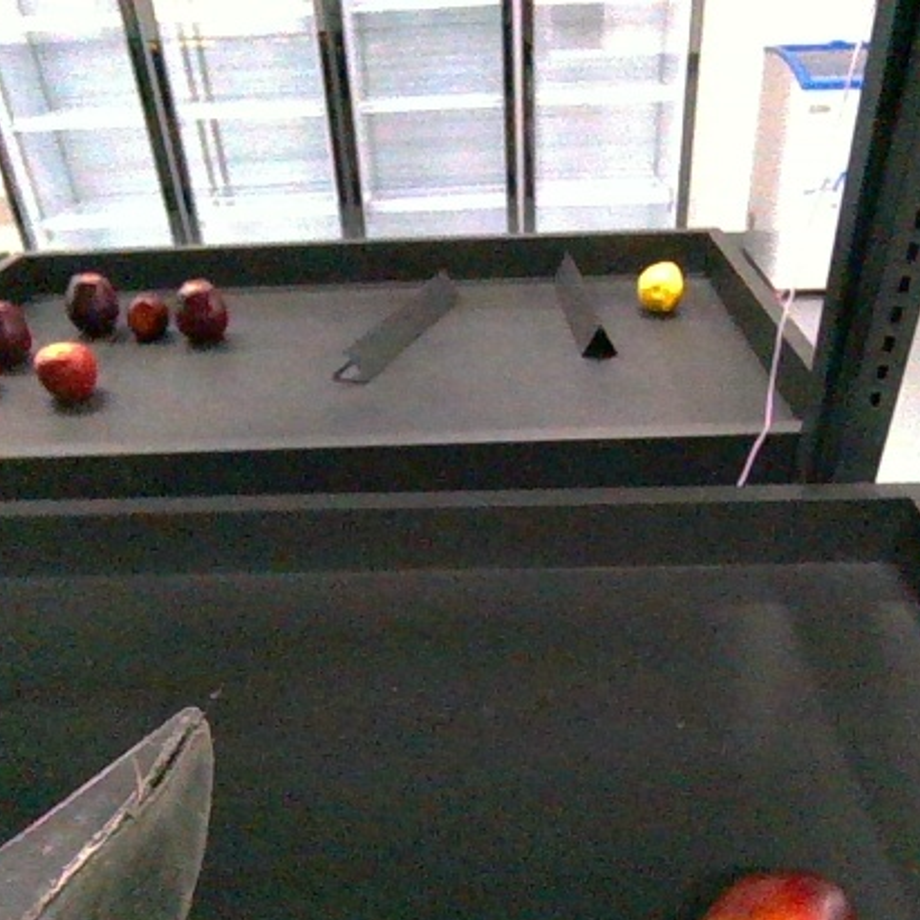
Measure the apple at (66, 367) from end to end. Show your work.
True span ≈ 7.4 cm
Edges: (66, 343), (66, 401)
Apparent span = 401 − 343 = 58 px
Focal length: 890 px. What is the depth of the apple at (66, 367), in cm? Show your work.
Depth = focal length × true span ÷ apparent span = 890 × 7.4 ÷ 58 = 113.6 cm
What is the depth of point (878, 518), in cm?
79.7
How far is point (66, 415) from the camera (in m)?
1.11
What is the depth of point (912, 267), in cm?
71.6
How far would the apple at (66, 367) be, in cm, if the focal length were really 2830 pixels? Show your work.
Depth = focal length × true span ÷ apparent span = 2830 × 7.4 ÷ 58 = 361.1 cm
